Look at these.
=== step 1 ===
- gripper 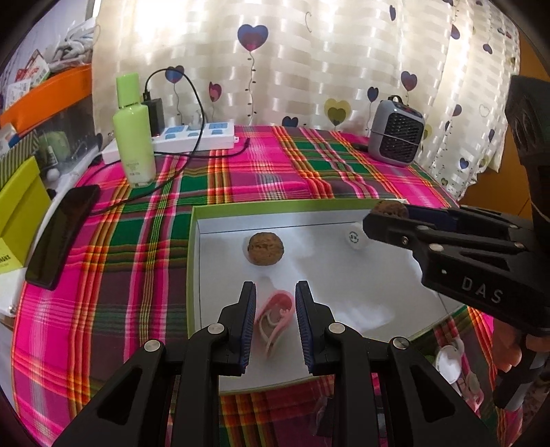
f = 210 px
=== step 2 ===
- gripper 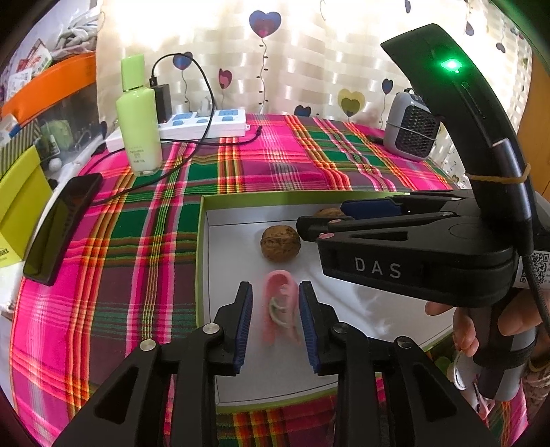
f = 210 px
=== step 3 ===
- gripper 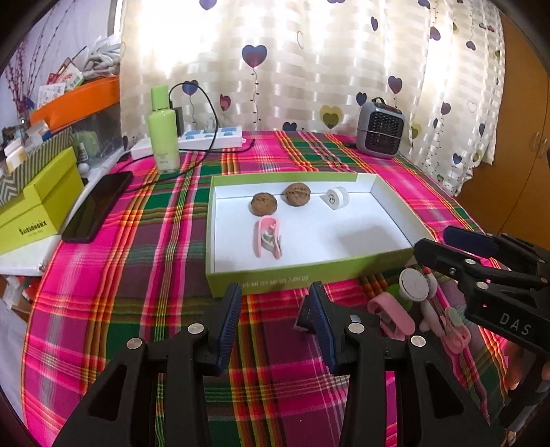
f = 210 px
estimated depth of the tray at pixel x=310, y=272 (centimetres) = 16.7
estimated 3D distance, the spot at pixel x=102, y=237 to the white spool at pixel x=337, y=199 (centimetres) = 30.5
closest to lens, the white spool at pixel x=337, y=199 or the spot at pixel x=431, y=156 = white spool at pixel x=337, y=199
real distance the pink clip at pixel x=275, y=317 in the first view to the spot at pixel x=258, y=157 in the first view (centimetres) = 25.1
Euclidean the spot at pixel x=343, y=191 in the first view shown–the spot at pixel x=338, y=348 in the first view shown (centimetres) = 24.1
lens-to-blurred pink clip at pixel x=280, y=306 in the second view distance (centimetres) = 13.5
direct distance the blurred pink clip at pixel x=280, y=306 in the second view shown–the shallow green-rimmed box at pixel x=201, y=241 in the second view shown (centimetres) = 6.9
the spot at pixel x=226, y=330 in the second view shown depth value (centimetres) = 7.4
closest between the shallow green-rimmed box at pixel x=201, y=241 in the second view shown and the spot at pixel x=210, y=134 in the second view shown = shallow green-rimmed box at pixel x=201, y=241 in the second view shown
